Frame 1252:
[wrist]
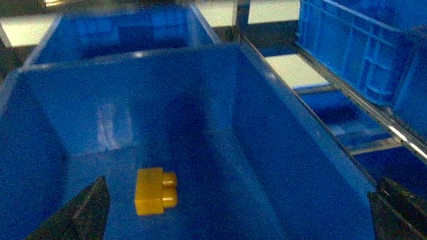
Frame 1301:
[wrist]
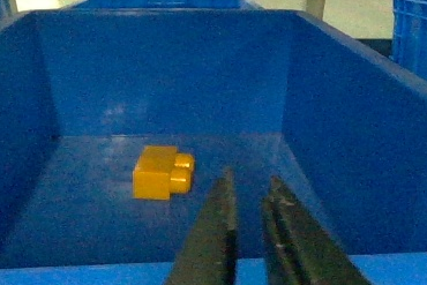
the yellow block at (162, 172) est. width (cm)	6
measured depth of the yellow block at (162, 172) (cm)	48
